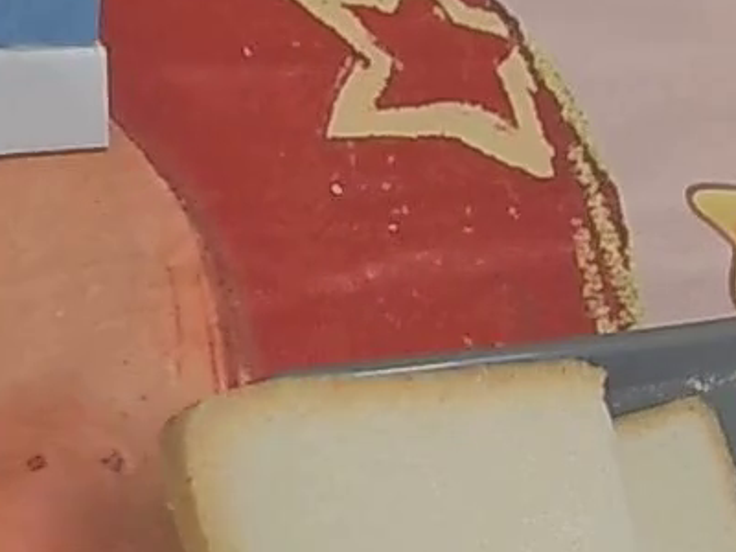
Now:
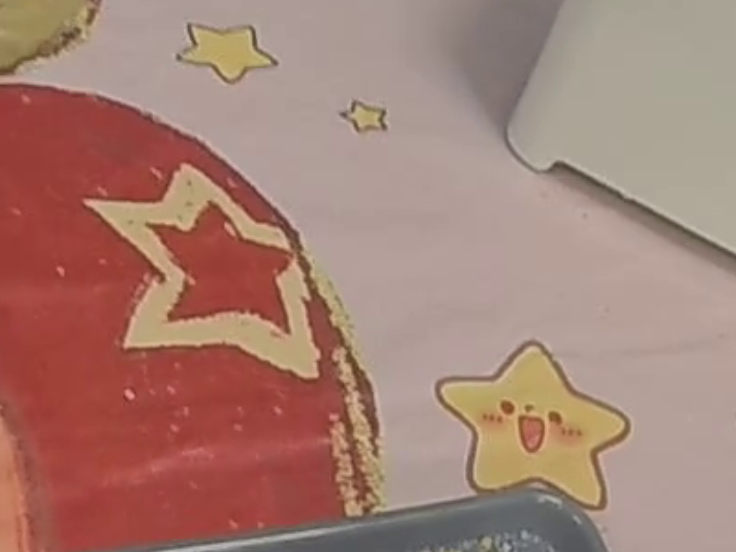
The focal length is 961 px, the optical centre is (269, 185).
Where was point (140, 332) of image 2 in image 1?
[345, 120]
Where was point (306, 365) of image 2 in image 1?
[539, 162]
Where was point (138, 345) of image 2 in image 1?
[344, 134]
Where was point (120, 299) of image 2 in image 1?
[319, 83]
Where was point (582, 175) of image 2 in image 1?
out of view
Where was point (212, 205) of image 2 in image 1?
out of view
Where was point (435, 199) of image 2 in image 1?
out of view
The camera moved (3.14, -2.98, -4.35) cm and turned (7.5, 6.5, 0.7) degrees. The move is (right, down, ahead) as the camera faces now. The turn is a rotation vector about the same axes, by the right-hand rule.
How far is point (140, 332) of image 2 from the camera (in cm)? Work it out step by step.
In image 1: (345, 120)
Lens distortion: small
Without the rotation = (345, 120) rotated by (-7.5, -6.5, -0.7) degrees = (236, 246)
Shift in x = 236 - 140 = 96 px
Pixels from centre = 236 - 269 = -33 px
Depth = (focal length * move right - pixels from centre * move ahead) / shift = (961 * 3.14 - (-33) * (-4.35)) / 96 = (3017.54 - 143.55) / 96 = 2873.99 / 96 = 29.9 cm
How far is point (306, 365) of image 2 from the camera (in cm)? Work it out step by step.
In image 1: (539, 162)
Lens distortion: small
Without the rotation = (539, 162) rotated by (-7.5, -6.5, -0.7) degrees = (426, 285)
Shift in x = 426 - 306 = 120 px
Pixels from centre = 426 - 269 = 157 px
Depth = (focal length * move right - pixels from centre * move ahead) / shift = (961 * 3.14 - 157 * (-4.35)) / 120 = (3017.54 - (-682.95)) / 120 = 3700.49 / 120 = 30.8 cm
